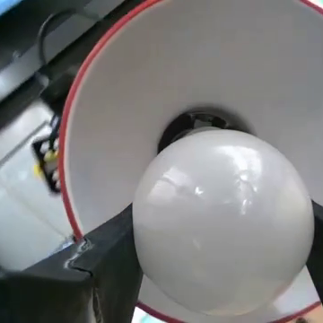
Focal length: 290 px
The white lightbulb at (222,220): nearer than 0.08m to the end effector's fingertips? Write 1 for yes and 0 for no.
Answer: 1
